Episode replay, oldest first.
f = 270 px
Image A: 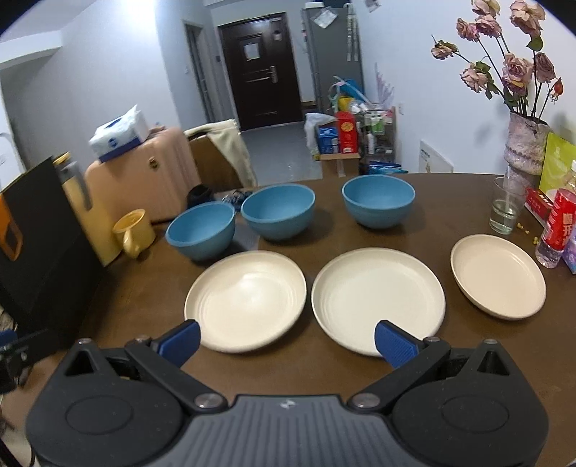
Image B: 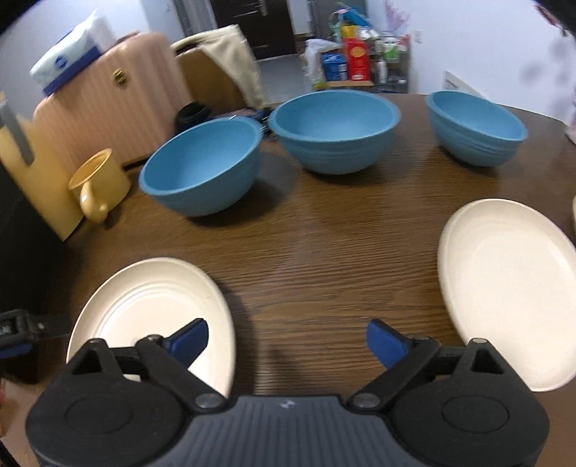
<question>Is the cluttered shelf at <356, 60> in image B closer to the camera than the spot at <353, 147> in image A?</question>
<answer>Yes.</answer>
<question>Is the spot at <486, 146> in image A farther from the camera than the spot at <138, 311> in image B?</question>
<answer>Yes.</answer>
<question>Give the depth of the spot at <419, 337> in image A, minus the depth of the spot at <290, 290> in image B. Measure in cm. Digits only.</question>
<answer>8.1</answer>
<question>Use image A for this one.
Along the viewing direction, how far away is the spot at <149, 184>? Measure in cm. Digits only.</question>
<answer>61.4</answer>
